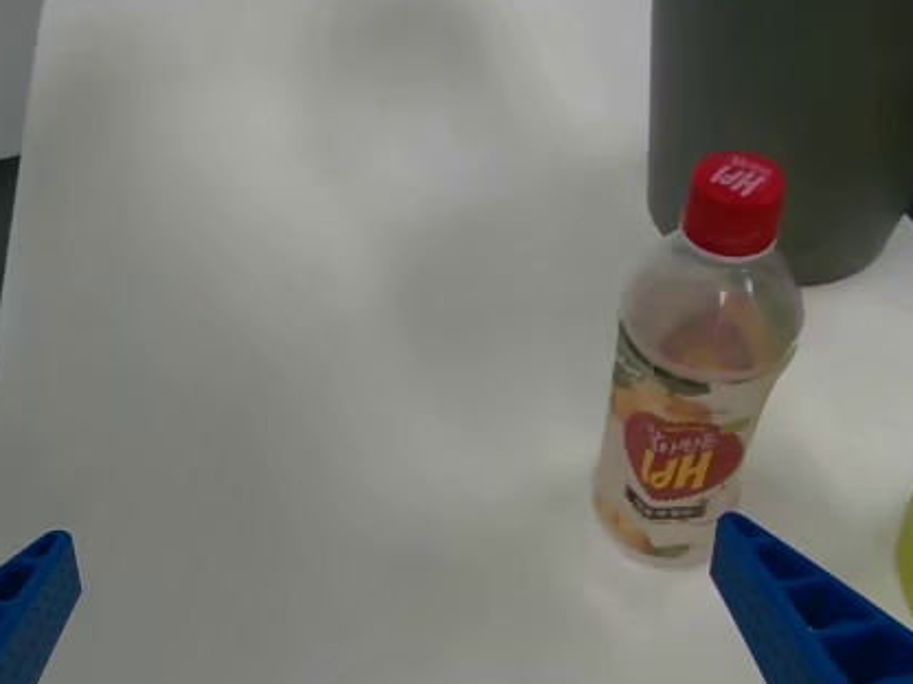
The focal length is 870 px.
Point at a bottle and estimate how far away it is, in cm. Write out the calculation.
Position in the image: (705, 332)
Opposite edges: (620, 327), (774, 385)
Span in the image = √((774 − 620)² + (385 − 327)²) = 165 px
Real span ≈ 6.0 cm
Depth = focal length × real span ÷ span in the image = 870 × 6.0 ÷ 165 = 31.6 cm
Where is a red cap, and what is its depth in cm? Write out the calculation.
Position in the image: (727, 207)
Opposite edges: (722, 256), (747, 154)
Span in the image = √((747 − 722)² + (256 − 154)²) = 105 px
Real span ≈ 3.5 cm
Depth = focal length × real span ÷ span in the image = 870 × 3.5 ÷ 105 = 29.0 cm
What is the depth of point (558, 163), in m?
0.637
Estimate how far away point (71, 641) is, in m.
0.403
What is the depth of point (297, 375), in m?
0.514
